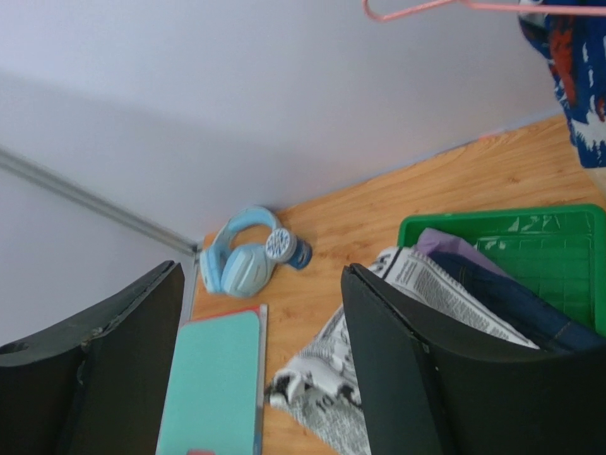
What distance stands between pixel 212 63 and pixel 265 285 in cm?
45.6

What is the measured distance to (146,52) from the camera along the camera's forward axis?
1.807 feet

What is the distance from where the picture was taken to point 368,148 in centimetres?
73.4

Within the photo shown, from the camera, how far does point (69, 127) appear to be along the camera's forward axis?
0.68 meters

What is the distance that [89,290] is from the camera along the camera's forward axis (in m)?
0.84

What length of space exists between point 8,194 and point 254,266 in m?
0.51

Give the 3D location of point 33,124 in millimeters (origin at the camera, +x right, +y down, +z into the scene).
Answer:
(-479, -184, 673)

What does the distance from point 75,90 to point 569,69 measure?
635 millimetres

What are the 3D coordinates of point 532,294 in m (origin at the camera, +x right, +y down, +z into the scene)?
(0.267, 0.079, 0.504)

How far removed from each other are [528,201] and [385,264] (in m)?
0.26

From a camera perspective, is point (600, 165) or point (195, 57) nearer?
point (600, 165)

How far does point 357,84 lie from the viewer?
0.61 metres

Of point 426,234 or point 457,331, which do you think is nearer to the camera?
point 457,331

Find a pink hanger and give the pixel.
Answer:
(574, 10)

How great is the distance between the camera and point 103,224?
89.9 cm

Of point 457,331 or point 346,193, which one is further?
point 346,193

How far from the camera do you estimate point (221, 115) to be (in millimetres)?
662

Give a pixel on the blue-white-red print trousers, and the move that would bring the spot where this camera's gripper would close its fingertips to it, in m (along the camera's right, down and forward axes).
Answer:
[597,86], offset (0.238, -0.124, 0.181)

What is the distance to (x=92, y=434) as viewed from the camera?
72 millimetres
